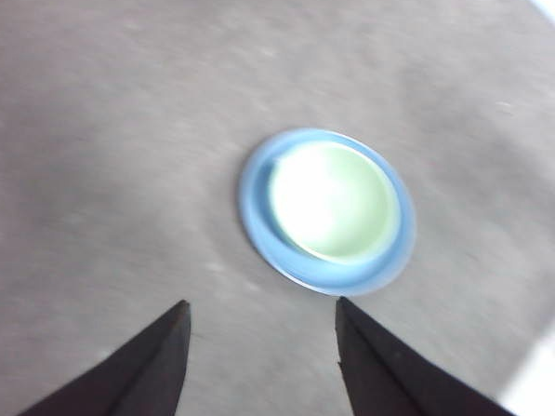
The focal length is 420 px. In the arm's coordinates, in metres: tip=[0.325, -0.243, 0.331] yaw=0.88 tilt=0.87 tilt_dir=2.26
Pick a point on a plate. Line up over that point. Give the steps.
Plate: pixel (257, 223)
Going straight down, the gripper lands at: (197, 396)
Gap right in the picture ≈ 0.051 m
Gap up in the picture ≈ 0.168 m
Picture right, in the arm's axes = (cos(yaw), sin(yaw)) = (cos(0.88), sin(0.88)) = (0.637, 0.771)
Picture up, in the arm's axes = (-sin(yaw), cos(yaw)) = (-0.771, 0.637)
Move = gap right × picture right + gap up × picture up = 0.051 × (0.637, 0.771) + 0.168 × (-0.771, 0.637) = (-0.097, 0.146) m
Target = tip + move = (0.325, -0.243) + (-0.097, 0.146) = (0.228, -0.097) m
Distance to move = √((-0.097)² + 0.146²) = 0.175 m
Lined up to begin with (within 0.02 m)? 0.175 ≥ 0.02, so no
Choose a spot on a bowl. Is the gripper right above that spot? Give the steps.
Bowl: pixel (334, 200)
Going straight down, the gripper lands at: (197, 396)
Gap right in the picture ≈ 0.146 m
Gap up in the picture ≈ 0.213 m
Picture right, in the arm's axes = (cos(yaw), sin(yaw)) = (cos(0.88), sin(0.88)) = (0.637, 0.771)
Picture up, in the arm's axes = (-sin(yaw), cos(yaw)) = (-0.771, 0.637)
Move = gap right × picture right + gap up × picture up = 0.146 × (0.637, 0.771) + 0.213 × (-0.771, 0.637) = (-0.071, 0.248) m
Target = tip + move = (0.325, -0.243) + (-0.071, 0.248) = (0.254, 0.005) m
Distance to move = √((-0.071)² + 0.248²) = 0.258 m
Lined up (within 0.02 m)? 0.258 ≥ 0.02, so no
